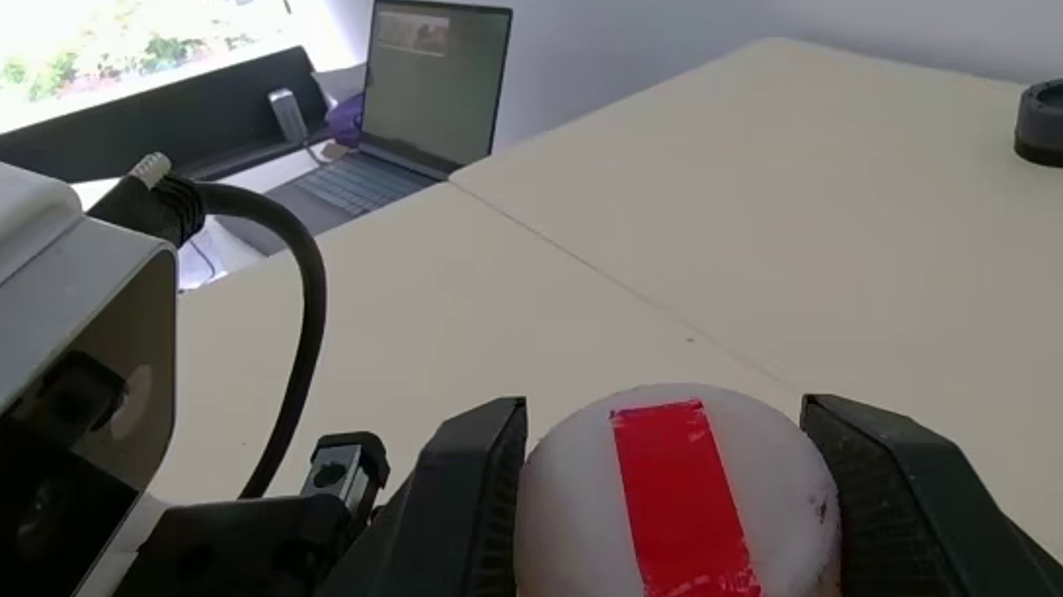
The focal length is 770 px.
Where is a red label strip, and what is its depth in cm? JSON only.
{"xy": [703, 592], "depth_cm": 7.4}
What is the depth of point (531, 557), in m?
0.083
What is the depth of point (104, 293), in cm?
8.9
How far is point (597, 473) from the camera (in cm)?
8.6
